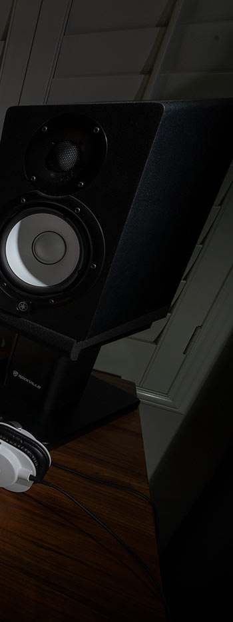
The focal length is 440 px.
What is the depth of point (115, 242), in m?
0.503
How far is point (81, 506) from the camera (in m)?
0.533
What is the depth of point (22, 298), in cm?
56.0
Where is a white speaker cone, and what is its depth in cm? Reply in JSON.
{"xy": [42, 249], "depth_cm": 55.1}
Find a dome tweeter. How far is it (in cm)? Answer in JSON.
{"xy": [65, 154], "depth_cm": 52.1}
